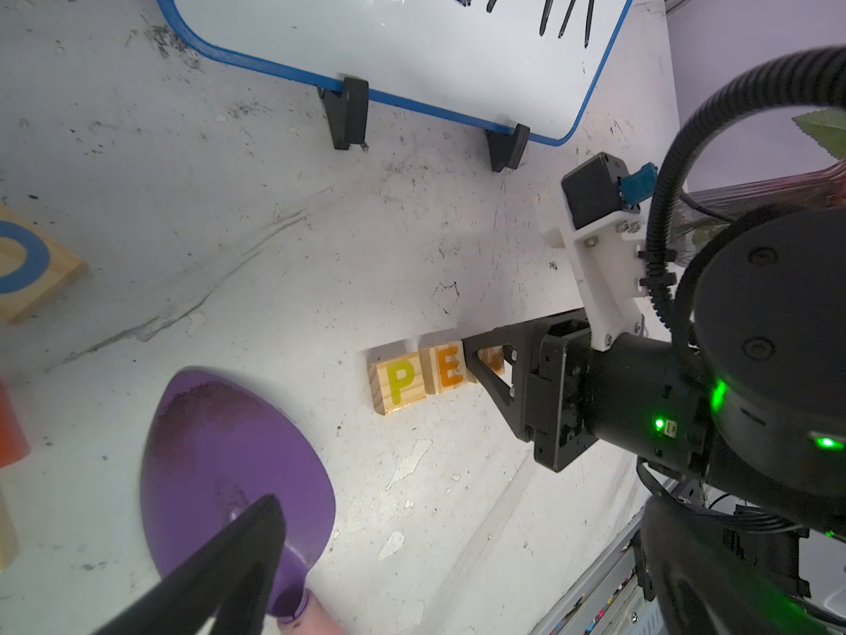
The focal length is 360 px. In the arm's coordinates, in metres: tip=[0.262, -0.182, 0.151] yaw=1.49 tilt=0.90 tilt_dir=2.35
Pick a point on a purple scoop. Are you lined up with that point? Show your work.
Purple scoop: pixel (226, 451)
Where the gripper would land if it went straight down: (314, 444)
Offset right in the image ~ -0.042 m
Offset up in the image ~ 0.004 m
Image right, in the arm's axes = (cos(yaw), sin(yaw)) = (cos(1.49), sin(1.49)) = (0.081, 0.997)
Image up, in the arm's axes = (-sin(yaw), cos(yaw)) = (-0.997, 0.081)
Move = offset right * image right + offset up * image up = -0.042 * (0.081, 0.997) + 0.004 * (-0.997, 0.081) = (-0.007, -0.042) m
New position = tip + move = (0.262, -0.182) + (-0.007, -0.042) = (0.255, -0.224) m
Distance to move = sqrt((-0.007)**2 + (-0.042)**2) = 0.043 m
Lined up (within 0.02 m)? 0.043 >= 0.02, so no
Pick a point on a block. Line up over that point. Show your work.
Block: pixel (397, 387)
Where the gripper would land if it went straight down: (314, 444)
Offset right in the image ~ 0.042 m
Offset up in the image ~ 0.028 m
Image right, in the arm's axes = (cos(yaw), sin(yaw)) = (cos(1.49), sin(1.49)) = (0.081, 0.997)
Image up, in the arm's axes = (-sin(yaw), cos(yaw)) = (-0.997, 0.081)
Move = offset right * image right + offset up * image up = 0.042 * (0.081, 0.997) + 0.028 * (-0.997, 0.081) = (-0.025, 0.044) m
New position = tip + move = (0.262, -0.182) + (-0.025, 0.044) = (0.237, -0.138) m
Distance to move = sqrt((-0.025)**2 + 0.044**2) = 0.051 m
Lined up to begin with (within 0.02 m)? 0.051 >= 0.02, so no
